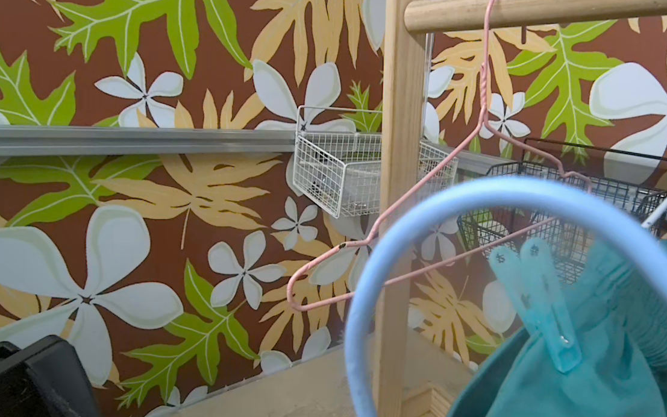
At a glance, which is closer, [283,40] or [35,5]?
[35,5]

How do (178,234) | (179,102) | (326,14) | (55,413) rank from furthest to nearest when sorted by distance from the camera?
(326,14) > (178,234) > (179,102) > (55,413)

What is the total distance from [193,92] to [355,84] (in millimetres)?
292

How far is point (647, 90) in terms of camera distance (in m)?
0.505

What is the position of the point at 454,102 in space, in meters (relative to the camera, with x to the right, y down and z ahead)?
(0.239, -0.189, 0.791)

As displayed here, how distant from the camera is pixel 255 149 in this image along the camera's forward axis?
68.0 cm

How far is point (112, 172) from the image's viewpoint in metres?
0.612

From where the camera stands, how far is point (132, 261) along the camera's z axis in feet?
2.135

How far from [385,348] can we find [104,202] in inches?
17.01

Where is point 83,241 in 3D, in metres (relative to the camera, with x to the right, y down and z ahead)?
(-0.339, 0.047, 0.611)

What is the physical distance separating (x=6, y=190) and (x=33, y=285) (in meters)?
0.121

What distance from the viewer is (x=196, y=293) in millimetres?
716

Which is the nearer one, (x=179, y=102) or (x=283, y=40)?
(x=179, y=102)

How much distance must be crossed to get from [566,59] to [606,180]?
18.6 cm

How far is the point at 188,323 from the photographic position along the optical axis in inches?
28.33

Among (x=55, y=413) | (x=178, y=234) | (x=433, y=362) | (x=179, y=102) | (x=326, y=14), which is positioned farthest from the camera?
(x=433, y=362)

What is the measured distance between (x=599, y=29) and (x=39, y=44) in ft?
2.335

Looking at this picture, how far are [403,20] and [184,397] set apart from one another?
68.4cm

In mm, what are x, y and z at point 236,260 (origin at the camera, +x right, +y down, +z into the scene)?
(-166, 89, 742)

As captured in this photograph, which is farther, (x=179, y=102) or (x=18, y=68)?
(x=179, y=102)

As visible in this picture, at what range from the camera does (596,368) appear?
14.7cm

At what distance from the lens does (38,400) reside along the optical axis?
23.0cm

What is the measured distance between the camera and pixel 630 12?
0.843 ft
